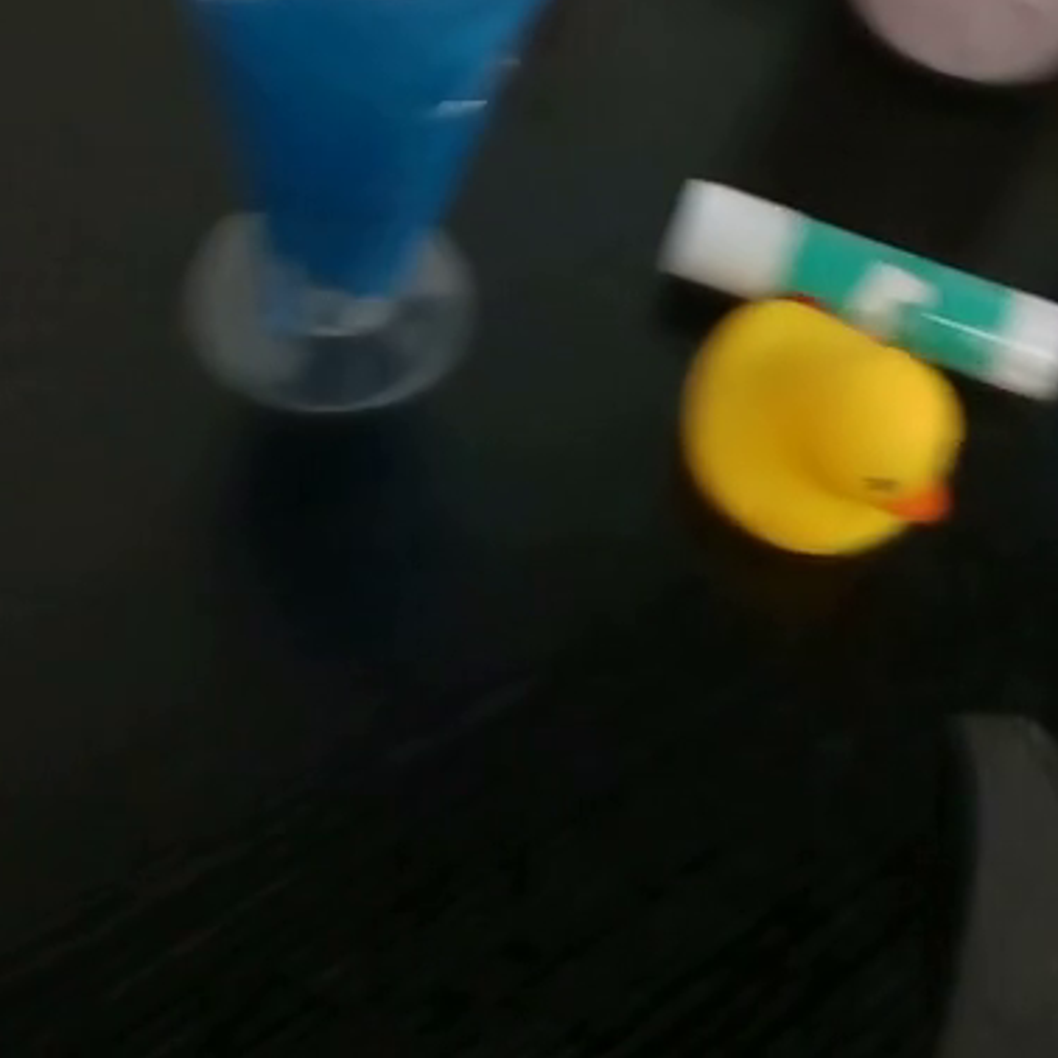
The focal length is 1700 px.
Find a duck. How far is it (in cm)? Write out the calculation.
Location: (821, 435)
Edges: (770, 540), (871, 337)
Size in the image = √((871 − 770)² + (540 − 337)²) = 227 px
Physical size ≈ 4.3 cm
Depth = focal length × physical size / size in the image = 1700 × 4.3 / 227 = 32.2 cm
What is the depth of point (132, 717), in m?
0.29
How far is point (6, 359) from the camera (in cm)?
32.2
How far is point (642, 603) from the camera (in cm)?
31.8
